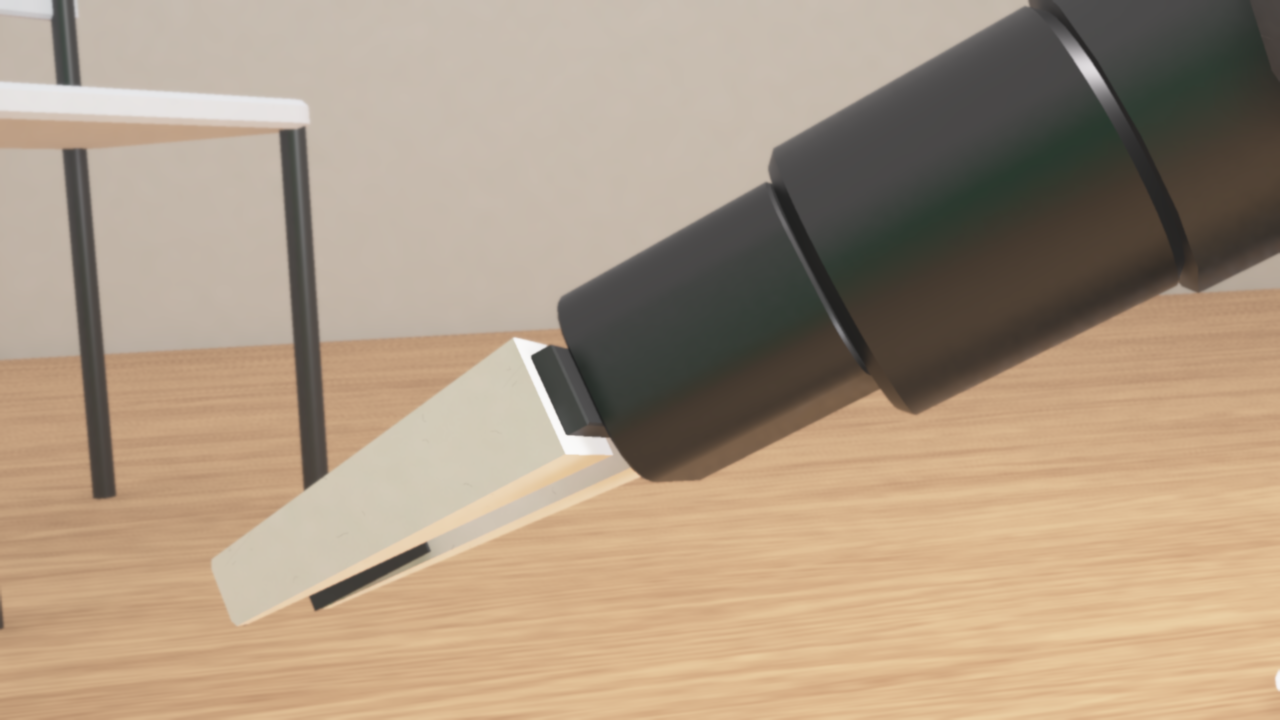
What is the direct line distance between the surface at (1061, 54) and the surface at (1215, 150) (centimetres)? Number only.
3.5
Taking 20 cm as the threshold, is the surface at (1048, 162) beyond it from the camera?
yes
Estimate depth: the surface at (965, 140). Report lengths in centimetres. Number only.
26.5
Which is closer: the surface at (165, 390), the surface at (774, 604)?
surface at (774, 604)
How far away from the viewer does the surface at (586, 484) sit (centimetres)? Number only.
33.8
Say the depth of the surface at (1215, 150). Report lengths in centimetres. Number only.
25.1
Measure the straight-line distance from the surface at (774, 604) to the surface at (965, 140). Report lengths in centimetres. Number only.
87.9
